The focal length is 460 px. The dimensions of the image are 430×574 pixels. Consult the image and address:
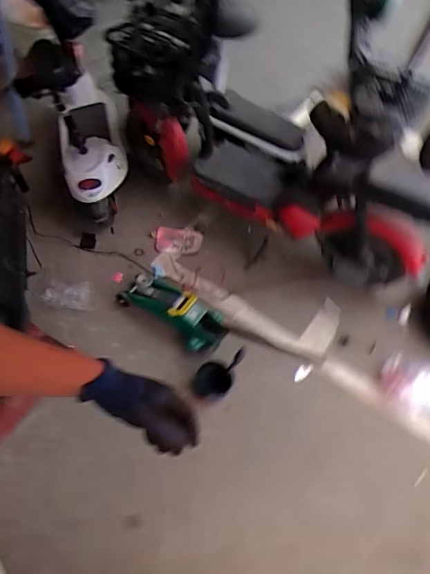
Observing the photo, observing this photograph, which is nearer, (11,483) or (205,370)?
(11,483)

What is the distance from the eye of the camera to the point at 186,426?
57.6 cm

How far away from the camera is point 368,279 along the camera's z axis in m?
1.712

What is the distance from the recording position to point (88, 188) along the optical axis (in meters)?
1.469

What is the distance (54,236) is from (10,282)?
34.4cm

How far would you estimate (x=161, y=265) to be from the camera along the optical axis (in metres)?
1.634

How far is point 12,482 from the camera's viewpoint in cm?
115.7

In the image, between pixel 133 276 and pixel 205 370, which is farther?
pixel 133 276

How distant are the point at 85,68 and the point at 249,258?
0.897 meters

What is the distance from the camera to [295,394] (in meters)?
1.519

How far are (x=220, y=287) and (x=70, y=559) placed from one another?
970 millimetres

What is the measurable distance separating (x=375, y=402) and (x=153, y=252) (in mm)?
918

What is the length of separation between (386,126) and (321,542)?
1106mm

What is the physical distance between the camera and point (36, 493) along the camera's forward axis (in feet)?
3.795

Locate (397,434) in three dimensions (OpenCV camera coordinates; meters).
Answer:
(0.582, 0.472, 1.458)

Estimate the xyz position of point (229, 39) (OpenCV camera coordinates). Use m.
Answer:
(0.048, -0.837, 1.547)

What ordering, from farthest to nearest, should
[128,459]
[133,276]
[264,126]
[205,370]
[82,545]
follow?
[264,126] → [133,276] → [205,370] → [128,459] → [82,545]

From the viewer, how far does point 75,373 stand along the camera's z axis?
50.4cm

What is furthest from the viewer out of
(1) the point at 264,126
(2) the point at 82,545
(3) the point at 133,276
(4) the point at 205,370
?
(1) the point at 264,126

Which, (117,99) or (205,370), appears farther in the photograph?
(117,99)

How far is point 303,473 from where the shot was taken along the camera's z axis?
1.344 metres

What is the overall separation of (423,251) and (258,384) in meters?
0.702

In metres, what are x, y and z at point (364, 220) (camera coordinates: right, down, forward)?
(0.506, -0.225, 1.543)
